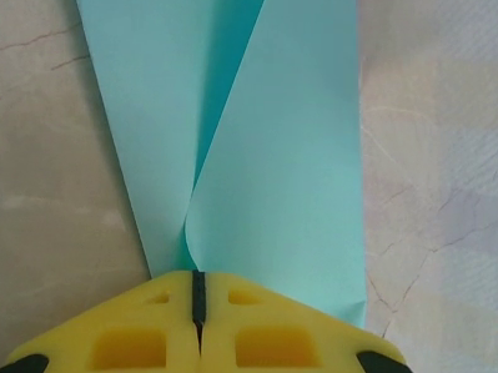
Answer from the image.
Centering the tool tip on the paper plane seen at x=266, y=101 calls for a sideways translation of 0.014 m to the right.
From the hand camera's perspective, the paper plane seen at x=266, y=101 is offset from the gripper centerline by 0.029 m up.
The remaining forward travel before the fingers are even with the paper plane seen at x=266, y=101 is 0.028 m.
